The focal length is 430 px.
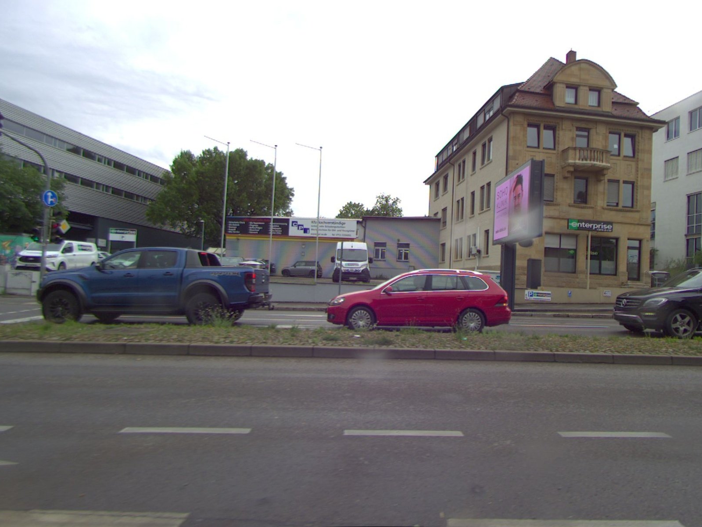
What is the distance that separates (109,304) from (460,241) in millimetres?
28891

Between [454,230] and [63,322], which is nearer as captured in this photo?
[63,322]

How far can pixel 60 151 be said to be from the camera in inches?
2135

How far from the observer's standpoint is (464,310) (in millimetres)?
9874

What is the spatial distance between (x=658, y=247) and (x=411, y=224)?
73.7ft

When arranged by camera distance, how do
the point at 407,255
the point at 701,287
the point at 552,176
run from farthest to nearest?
the point at 407,255 → the point at 552,176 → the point at 701,287

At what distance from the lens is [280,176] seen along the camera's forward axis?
7258 cm

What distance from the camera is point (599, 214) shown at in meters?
27.3

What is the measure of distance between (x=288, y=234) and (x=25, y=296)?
73.9 feet

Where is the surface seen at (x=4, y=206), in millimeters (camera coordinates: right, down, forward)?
(-30508, -4849, 40353)

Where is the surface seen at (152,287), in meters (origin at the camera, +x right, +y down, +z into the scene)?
(-4.53, 0.53, 10.25)

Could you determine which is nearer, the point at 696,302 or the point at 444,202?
the point at 696,302

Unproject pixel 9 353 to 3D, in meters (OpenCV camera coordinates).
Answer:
(-5.22, 1.33, 6.98)

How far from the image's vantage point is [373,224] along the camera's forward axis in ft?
143

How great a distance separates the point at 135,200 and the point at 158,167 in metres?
7.42

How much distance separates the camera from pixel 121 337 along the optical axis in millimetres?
7402

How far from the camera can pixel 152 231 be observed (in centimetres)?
7047

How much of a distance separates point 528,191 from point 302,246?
25.8 metres

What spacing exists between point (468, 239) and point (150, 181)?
55.3m

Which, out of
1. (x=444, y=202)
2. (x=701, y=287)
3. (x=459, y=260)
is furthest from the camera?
(x=444, y=202)

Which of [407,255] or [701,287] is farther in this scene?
[407,255]

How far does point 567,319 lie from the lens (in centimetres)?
1314

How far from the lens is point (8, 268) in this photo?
22.4m
